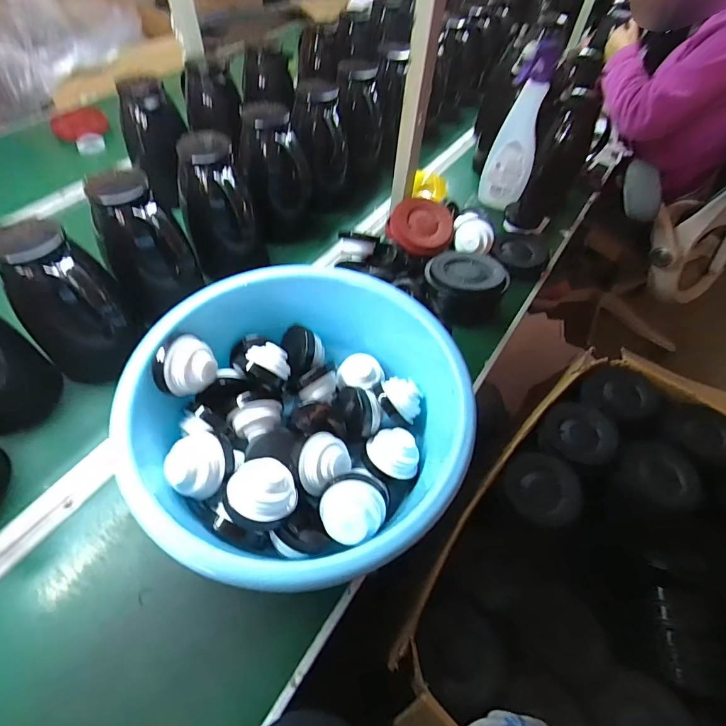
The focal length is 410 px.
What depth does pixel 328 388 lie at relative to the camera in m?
0.56

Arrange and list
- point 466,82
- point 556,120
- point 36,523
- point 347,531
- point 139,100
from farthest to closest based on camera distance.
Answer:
point 466,82
point 556,120
point 139,100
point 36,523
point 347,531

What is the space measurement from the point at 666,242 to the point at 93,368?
4.679ft

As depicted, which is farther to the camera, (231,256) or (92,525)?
(231,256)

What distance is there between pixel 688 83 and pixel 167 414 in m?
1.28

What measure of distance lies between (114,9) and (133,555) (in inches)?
59.05

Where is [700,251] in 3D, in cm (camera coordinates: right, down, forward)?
(114.3, -37.6, 138.5)

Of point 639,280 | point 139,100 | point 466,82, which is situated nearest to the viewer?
point 139,100

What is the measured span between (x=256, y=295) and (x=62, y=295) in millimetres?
232

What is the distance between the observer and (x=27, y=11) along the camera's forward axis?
1.22 meters

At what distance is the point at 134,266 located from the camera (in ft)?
2.02

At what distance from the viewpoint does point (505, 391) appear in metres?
1.48

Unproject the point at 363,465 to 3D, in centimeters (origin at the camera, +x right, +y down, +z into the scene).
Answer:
(0.0, 12.8, 51.0)

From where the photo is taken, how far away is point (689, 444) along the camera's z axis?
0.67m

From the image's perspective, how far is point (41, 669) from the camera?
0.41 m

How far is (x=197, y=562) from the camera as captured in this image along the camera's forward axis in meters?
0.36

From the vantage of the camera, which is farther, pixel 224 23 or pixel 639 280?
pixel 224 23

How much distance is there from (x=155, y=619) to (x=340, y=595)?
0.650ft

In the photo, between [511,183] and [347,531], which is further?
[511,183]

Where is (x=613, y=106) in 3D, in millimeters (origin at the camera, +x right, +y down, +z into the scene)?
(657, -672, 1072)

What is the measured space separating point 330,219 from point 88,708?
81.9 cm

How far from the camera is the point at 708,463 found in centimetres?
66.7

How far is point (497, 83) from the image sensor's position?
1.09 meters
